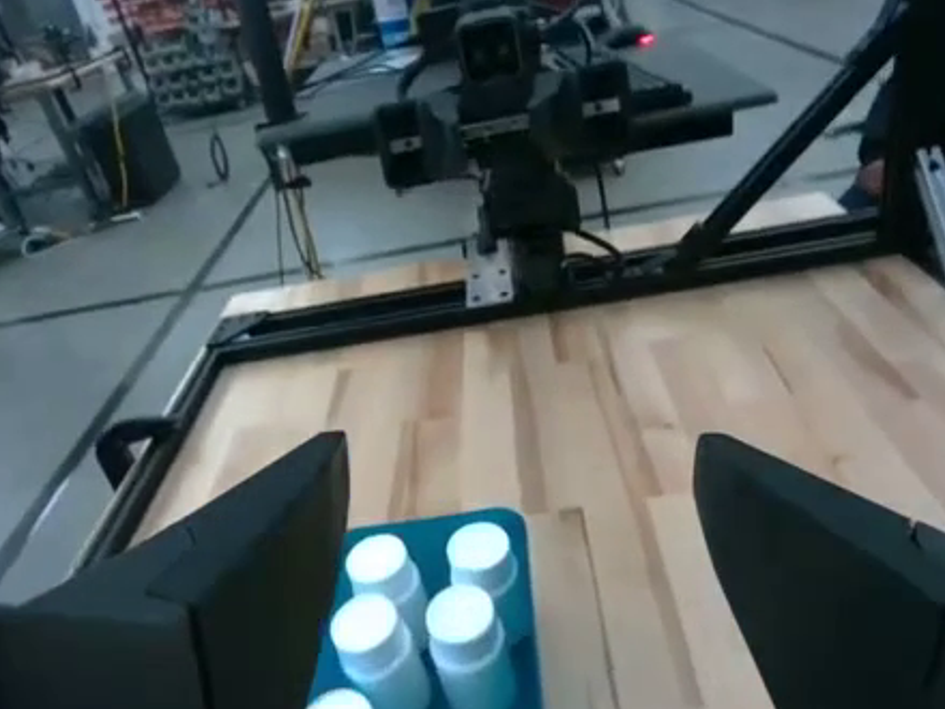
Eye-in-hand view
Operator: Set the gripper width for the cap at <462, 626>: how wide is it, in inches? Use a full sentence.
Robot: To grasp the cap at <462, 626>, the gripper must open about 1.4 in.
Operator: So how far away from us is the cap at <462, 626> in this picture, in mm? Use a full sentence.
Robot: The cap at <462, 626> is at a depth of 345 mm.
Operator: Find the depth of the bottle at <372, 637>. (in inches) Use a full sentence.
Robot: The range from the camera to the bottle at <372, 637> is 13.8 in.
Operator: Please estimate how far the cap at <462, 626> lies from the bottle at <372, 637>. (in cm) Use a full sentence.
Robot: The direct distance between the cap at <462, 626> and the bottle at <372, 637> works out to 4.7 cm.
